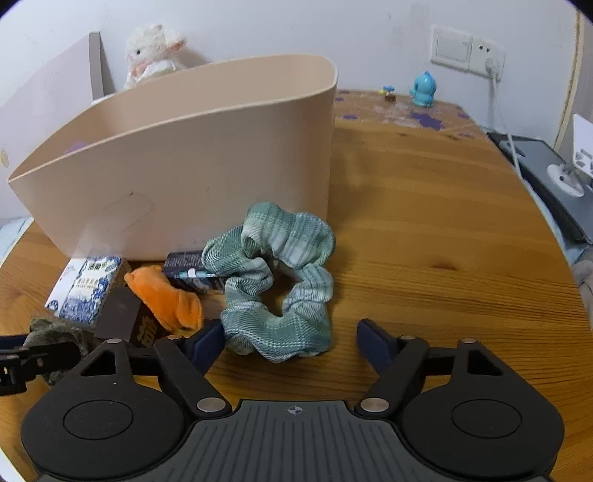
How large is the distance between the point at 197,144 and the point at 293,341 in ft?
0.36

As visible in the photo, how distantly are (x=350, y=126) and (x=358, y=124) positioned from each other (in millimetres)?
16

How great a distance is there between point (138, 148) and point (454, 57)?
2.003 feet

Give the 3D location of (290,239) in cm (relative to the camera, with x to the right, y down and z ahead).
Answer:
(-0.2, -1.1, 15.1)

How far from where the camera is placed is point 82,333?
161 mm

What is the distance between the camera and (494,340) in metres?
0.15

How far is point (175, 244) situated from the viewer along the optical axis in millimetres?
185

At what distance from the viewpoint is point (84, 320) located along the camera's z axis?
15.8 centimetres

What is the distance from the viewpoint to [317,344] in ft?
0.47

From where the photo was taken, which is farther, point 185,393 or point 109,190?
point 109,190

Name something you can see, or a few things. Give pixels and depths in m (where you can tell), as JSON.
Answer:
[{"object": "white plush lamb", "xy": [153, 51], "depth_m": 0.388}, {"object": "dark navy box", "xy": [193, 272], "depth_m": 0.177}, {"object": "green plaid scrunchie", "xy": [281, 281]}, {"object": "wall socket", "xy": [467, 51], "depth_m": 0.363}]

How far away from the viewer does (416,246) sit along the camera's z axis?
20.7 centimetres

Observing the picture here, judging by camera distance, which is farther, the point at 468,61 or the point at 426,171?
the point at 468,61

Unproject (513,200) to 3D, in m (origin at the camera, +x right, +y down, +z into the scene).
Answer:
(0.255, -0.070, 0.241)

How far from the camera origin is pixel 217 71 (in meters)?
0.25

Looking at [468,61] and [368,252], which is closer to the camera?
[368,252]

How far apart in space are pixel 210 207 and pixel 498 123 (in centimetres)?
68.0

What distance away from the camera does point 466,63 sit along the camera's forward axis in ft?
1.26
